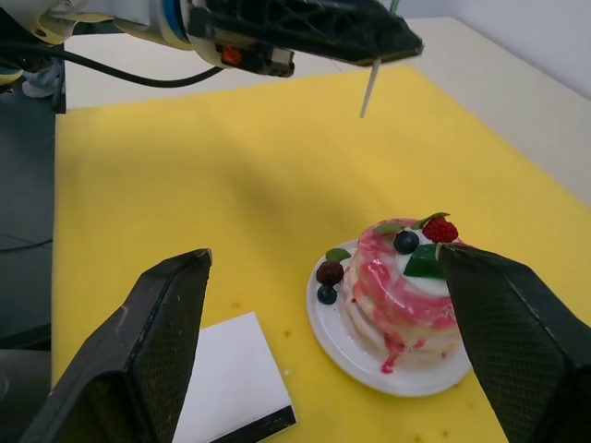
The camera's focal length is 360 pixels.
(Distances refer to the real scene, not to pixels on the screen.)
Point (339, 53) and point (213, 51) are 8 centimeters apart.
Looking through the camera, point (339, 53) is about 15 centimeters away.
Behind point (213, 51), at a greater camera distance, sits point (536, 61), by 47 centimeters.
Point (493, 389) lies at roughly 8 centimeters from the camera.
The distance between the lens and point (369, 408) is 22 centimeters.
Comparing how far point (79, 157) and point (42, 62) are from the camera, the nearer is point (42, 62).
